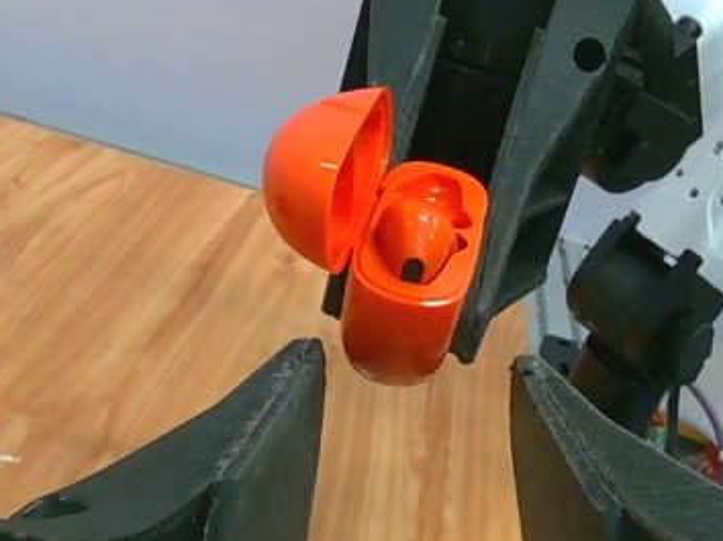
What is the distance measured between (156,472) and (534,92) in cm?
12.9

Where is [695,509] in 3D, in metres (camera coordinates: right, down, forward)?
(0.031, 0.023, 0.073)

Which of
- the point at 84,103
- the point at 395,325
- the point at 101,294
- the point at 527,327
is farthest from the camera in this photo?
the point at 84,103

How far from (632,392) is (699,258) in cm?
10.0

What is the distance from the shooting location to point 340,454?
47.6 centimetres

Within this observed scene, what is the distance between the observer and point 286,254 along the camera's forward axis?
66.0 centimetres

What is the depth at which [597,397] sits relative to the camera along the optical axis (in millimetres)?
505

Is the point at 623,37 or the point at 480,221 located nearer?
the point at 480,221

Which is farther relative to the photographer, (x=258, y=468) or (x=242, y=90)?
(x=242, y=90)

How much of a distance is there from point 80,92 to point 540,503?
2.689ft

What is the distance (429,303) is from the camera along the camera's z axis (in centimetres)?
12.7

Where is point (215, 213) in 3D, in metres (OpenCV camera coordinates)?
(-0.124, -0.049, 0.691)

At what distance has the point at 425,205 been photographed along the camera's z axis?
0.136 metres

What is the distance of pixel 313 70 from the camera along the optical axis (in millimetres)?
777

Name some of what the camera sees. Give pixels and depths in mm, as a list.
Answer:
- glossy red-orange earbud (425, 231): 130 mm

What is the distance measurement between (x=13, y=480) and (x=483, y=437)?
0.908 ft

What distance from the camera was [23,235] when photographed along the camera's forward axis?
59.3 centimetres

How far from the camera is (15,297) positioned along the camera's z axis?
0.530m
